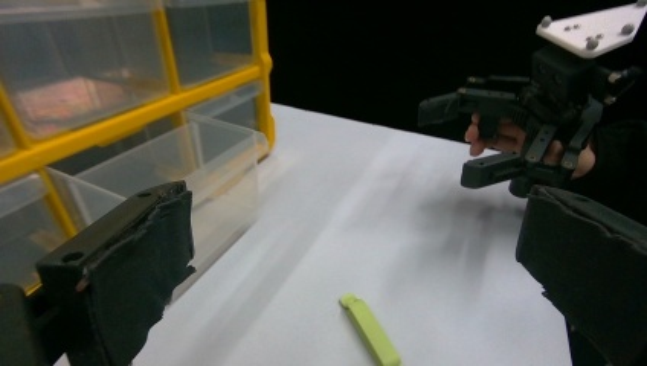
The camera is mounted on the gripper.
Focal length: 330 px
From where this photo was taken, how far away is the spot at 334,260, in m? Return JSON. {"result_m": 0.300}
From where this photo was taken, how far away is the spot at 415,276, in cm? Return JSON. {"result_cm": 28.6}
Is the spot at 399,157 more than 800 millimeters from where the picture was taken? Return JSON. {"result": false}
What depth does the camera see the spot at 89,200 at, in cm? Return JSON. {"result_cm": 21.3}
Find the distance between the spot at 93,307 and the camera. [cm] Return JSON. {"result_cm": 5.7}
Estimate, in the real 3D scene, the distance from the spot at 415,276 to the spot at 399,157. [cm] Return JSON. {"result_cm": 20.6}
